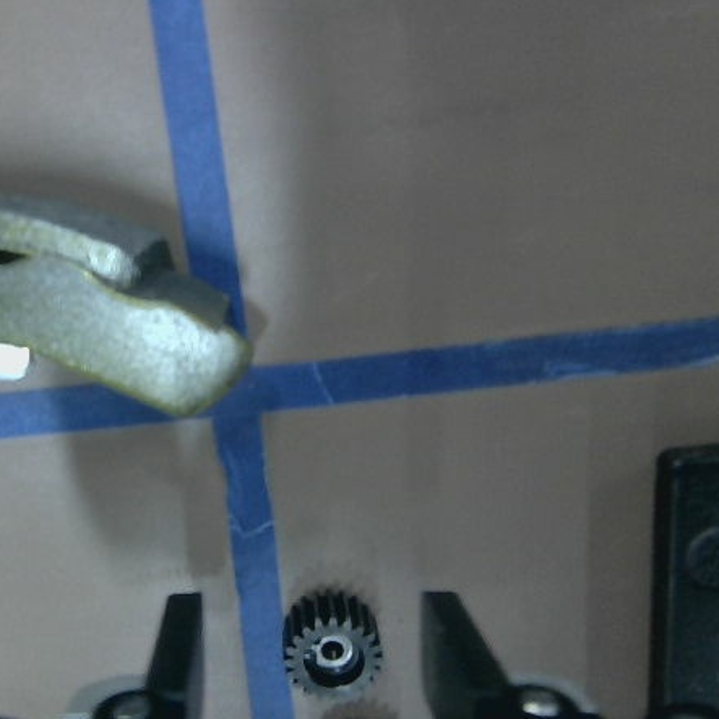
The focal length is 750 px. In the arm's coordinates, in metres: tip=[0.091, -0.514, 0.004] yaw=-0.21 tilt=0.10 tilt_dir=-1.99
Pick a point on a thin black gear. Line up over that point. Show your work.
Thin black gear: at (333, 646)
Spot straight below the gripper: (309, 618)
Error right in the picture ≈ 0.006 m
Error up in the picture ≈ -0.007 m
Picture right, in the arm's axes = (cos(yaw), sin(yaw)) = (cos(-0.21), sin(-0.21)) = (0.978, -0.208)
Picture up, in the arm's axes = (-sin(yaw), cos(yaw)) = (0.208, 0.978)
Move = error right · picture right + error up · picture up = 0.006 · (0.978, -0.208) + (-0.007) · (0.208, 0.978) = (0.004, -0.008) m
Target = tip + move = (0.091, -0.514) + (0.004, -0.008) = (0.095, -0.522) m
Distance to move = √(0.004² + (-0.008)²) = 0.009 m
Already lined up (within 0.02 m)? 0.009 < 0.02, so yes
